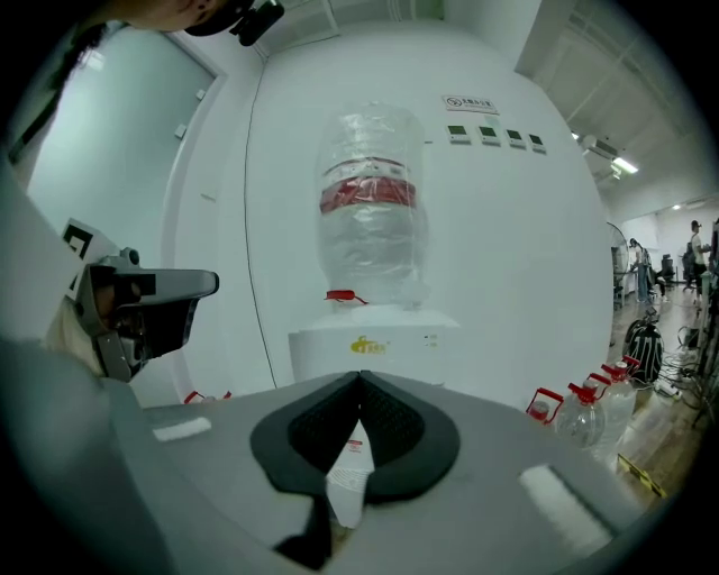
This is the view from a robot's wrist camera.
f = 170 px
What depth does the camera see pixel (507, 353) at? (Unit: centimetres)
46.4 cm.
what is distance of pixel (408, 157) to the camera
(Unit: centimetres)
32.3 cm.
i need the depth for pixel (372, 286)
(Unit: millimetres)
344 mm.
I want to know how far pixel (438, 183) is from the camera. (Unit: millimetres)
505 mm.
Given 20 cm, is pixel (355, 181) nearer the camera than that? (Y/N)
N.
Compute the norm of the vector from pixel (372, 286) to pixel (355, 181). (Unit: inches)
8.4 in.
